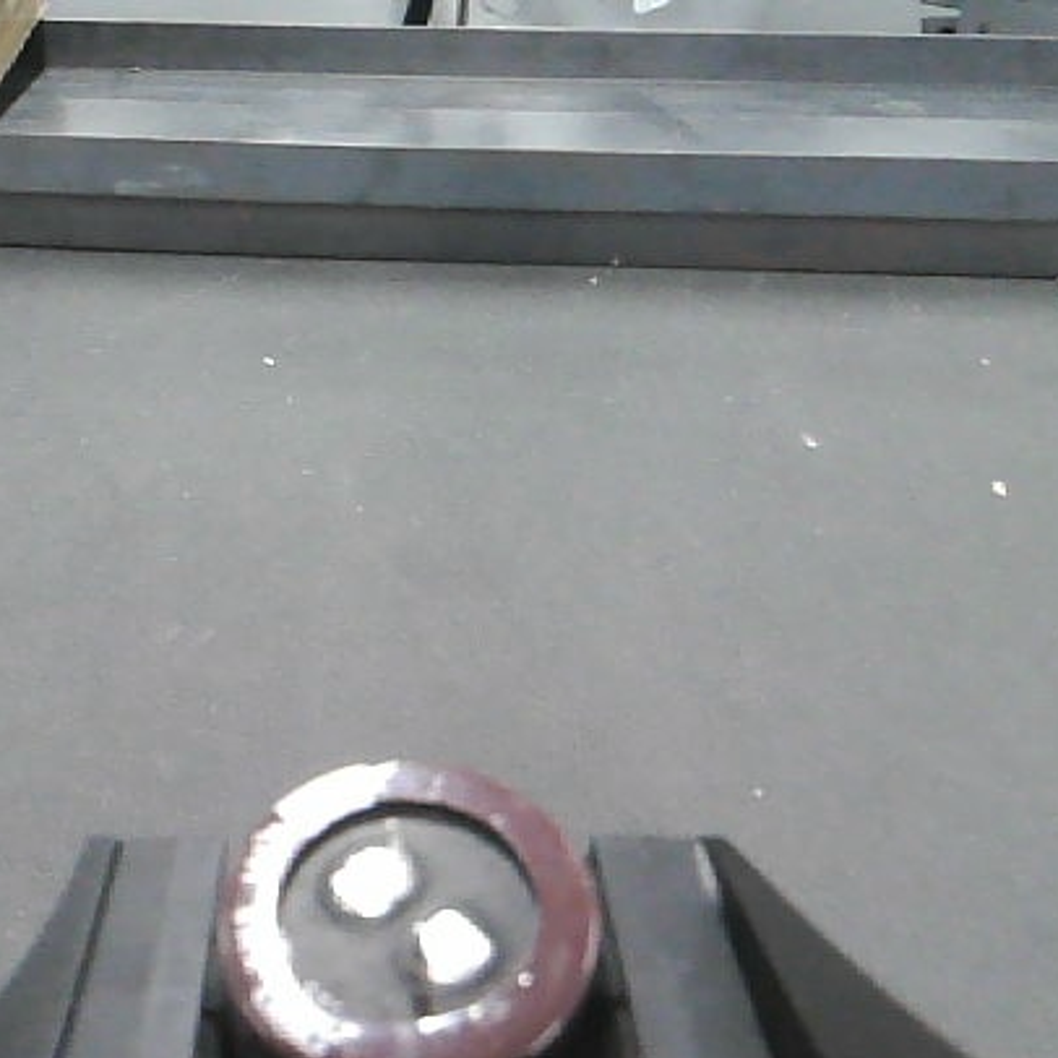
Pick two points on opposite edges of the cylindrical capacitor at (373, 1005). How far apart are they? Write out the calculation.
Real span: about 2.4 cm
Edges: (233, 1005), (579, 1005)
Span in pixels = 579 - 233 = 346 px
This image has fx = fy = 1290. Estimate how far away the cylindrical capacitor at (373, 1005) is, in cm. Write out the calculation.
Distance = focal length * real span / span in pixels = 1290 * 2.4 / 346 = 8.9 cm
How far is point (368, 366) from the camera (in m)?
0.741
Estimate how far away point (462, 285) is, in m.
0.803
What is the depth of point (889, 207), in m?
0.782
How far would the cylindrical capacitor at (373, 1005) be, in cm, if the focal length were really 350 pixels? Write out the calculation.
Distance = focal length * real span / span in pixels = 350 * 2.4 / 346 = 2.4 cm
